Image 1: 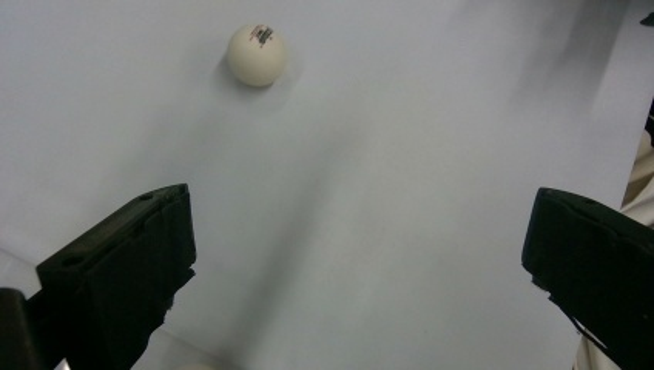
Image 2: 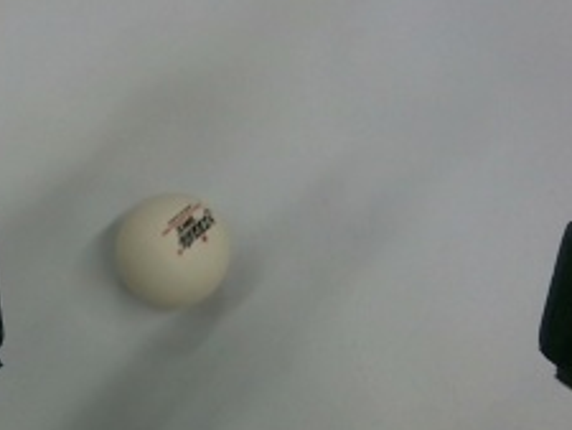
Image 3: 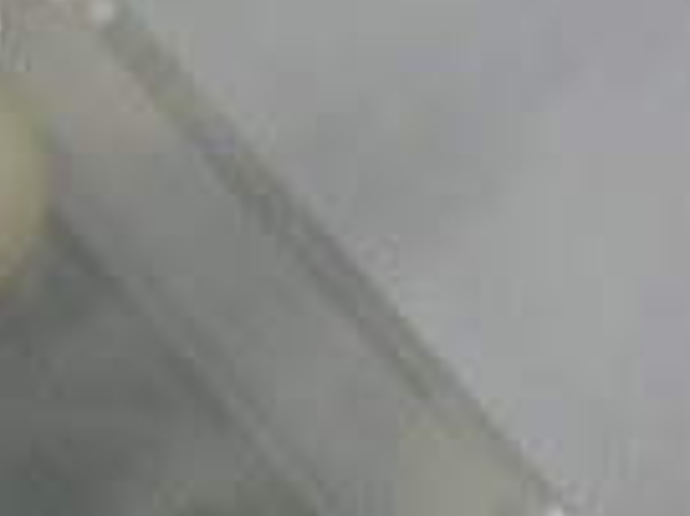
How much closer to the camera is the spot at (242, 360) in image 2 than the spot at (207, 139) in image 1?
3.5 centimeters
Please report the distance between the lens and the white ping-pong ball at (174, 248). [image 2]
~17.2 centimeters
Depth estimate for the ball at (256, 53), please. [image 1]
~21.2 centimeters
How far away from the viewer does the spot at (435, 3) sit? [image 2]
~27.1 centimeters
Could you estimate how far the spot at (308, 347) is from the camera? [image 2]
~20.7 centimeters
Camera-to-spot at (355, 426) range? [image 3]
~19.8 centimeters
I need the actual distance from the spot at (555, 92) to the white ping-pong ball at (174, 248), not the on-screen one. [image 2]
~19.3 centimeters
